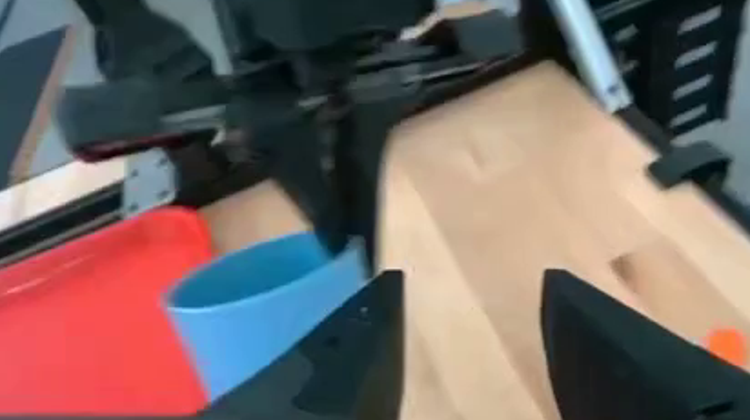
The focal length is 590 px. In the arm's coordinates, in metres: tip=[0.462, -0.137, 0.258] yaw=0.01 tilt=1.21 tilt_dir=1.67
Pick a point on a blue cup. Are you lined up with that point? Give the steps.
Blue cup: at (255, 300)
Spot straight below the gripper: below the image
Gap right in the image ≈ -0.080 m
Gap up in the image ≈ 0.059 m
Image right, in the arm's axes = (cos(yaw), sin(yaw)) = (cos(0.01), sin(0.01)) = (1.000, 0.010)
Image up, in the arm's axes = (-sin(yaw), cos(yaw)) = (-0.010, 1.000)
Move = gap right * image right + gap up * image up = -0.080 * (1.000, 0.010) + 0.059 * (-0.010, 1.000) = (-0.081, 0.058) m
Target = tip + move = (0.462, -0.137) + (-0.081, 0.058) = (0.381, -0.079) m
Length of the move = sqrt((-0.081)^2 + 0.058^2) = 0.100 m
Lined up (within 0.02 m)? 0.100 >= 0.02, so no
